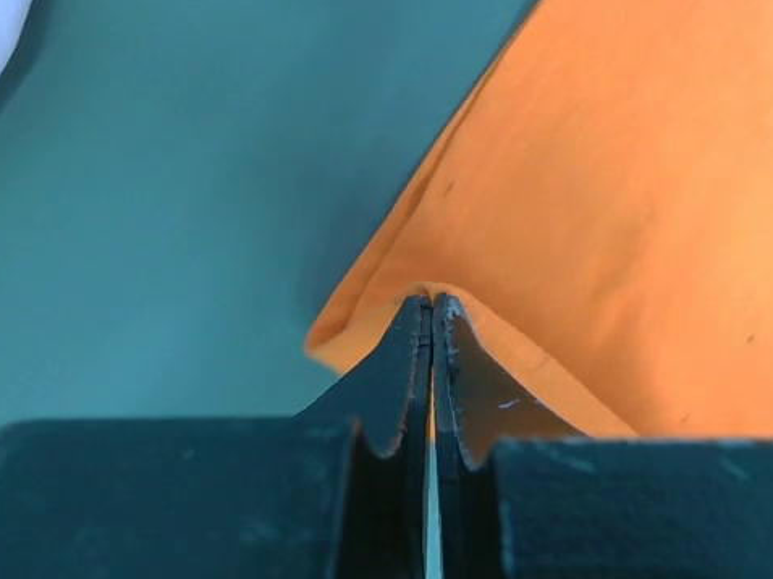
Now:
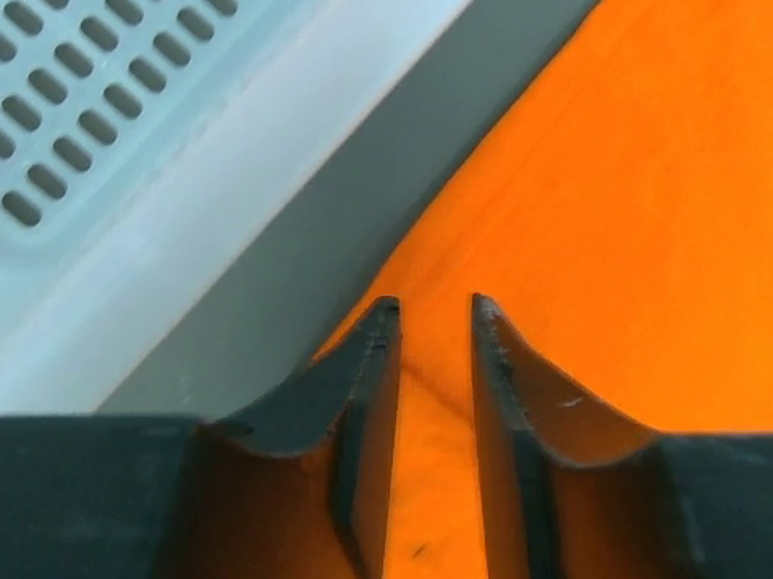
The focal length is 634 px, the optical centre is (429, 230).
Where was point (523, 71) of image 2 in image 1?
out of view
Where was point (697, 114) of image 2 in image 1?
out of view
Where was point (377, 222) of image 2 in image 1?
out of view
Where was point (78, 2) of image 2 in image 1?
out of view
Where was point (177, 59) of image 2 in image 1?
out of view
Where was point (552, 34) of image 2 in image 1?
out of view
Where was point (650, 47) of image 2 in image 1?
out of view
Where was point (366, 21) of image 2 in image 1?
out of view
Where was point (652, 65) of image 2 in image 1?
out of view
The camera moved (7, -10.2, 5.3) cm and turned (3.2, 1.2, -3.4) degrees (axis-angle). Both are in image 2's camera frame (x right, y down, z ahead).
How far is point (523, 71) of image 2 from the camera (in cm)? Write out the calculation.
In image 1: out of view, so can't triangulate
Estimated depth ≈ 20.2 cm
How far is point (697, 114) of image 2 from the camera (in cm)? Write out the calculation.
In image 1: out of view, so can't triangulate
Estimated depth ≈ 21.4 cm
